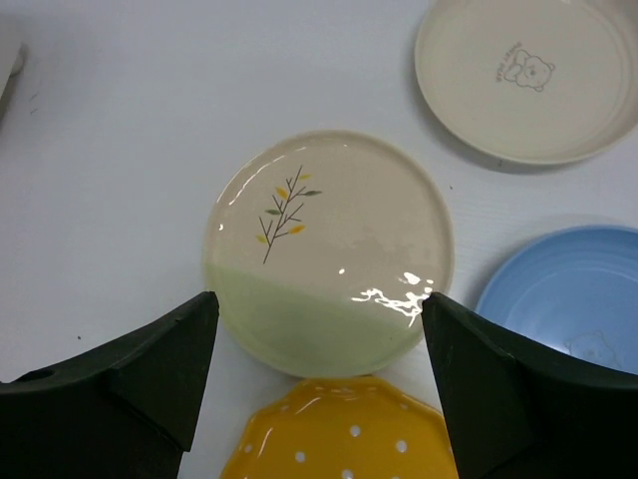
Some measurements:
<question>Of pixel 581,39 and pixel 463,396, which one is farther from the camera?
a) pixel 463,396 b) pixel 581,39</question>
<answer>b</answer>
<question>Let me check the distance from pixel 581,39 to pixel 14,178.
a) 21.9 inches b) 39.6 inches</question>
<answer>a</answer>
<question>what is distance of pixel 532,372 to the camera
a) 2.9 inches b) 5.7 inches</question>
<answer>a</answer>
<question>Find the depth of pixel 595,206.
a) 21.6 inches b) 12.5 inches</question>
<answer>b</answer>
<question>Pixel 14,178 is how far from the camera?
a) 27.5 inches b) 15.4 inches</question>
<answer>b</answer>
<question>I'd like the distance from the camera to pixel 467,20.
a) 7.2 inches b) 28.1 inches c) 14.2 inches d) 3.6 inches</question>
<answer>c</answer>
